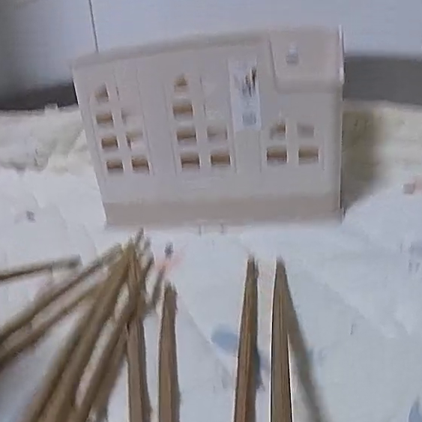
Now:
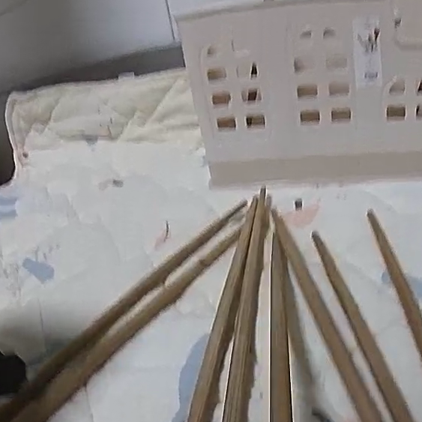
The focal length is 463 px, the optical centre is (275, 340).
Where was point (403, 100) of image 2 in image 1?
[284, 144]
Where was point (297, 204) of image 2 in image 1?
[168, 250]
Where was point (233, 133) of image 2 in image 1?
[121, 176]
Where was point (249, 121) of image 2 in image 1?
[135, 165]
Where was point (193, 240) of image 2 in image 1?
[64, 285]
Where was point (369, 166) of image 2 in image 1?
[251, 210]
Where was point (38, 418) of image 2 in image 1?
out of view
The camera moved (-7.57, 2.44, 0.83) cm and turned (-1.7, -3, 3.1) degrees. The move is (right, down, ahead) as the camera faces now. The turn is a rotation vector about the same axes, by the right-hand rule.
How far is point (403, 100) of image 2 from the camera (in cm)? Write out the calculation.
Same point in image 1: (284, 144)
Lens distortion: too large to triangulate
Depth by eye ≈ 28.5 cm
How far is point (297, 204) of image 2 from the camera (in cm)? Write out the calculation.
Same point in image 1: (168, 250)
Lens distortion: too large to triangulate
Depth by eye ≈ 30.5 cm
